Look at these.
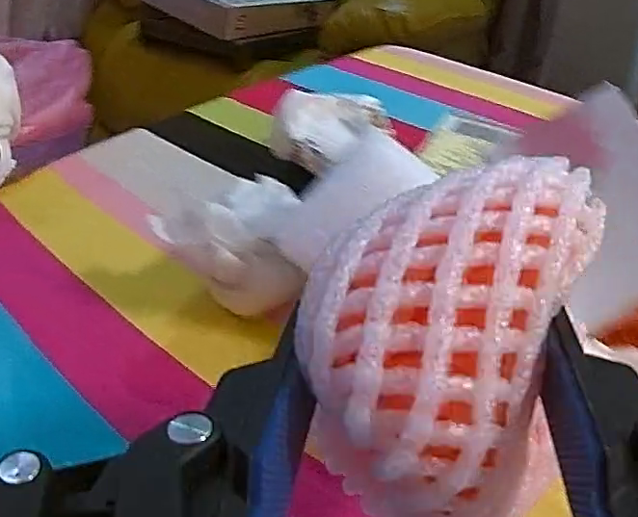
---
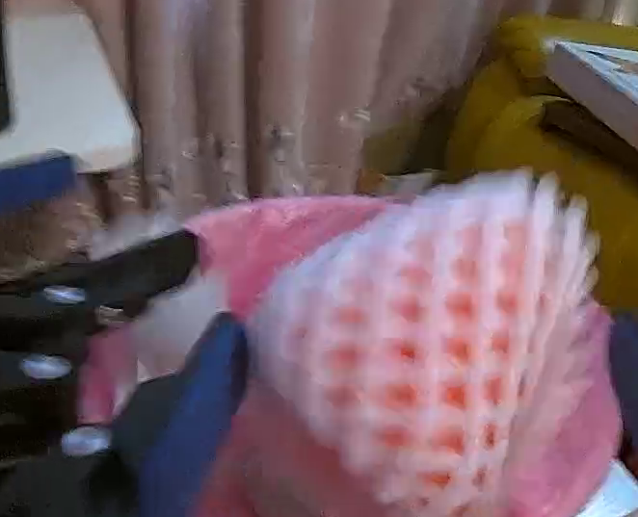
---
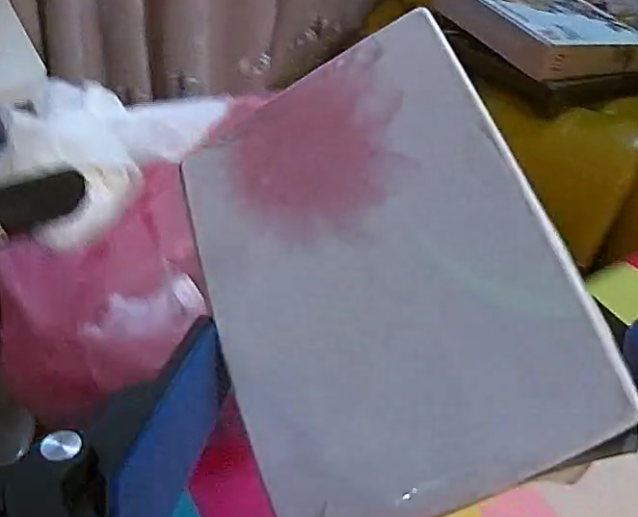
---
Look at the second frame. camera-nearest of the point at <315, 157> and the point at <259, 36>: The point at <259, 36>.
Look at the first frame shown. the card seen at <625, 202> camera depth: 21.2 cm.
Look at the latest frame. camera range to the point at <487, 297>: 9.2 cm.
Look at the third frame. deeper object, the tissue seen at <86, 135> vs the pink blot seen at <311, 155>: The tissue.
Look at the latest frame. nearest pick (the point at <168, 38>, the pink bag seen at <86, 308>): The pink bag seen at <86, 308>.
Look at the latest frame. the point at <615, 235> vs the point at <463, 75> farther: The point at <615, 235>.
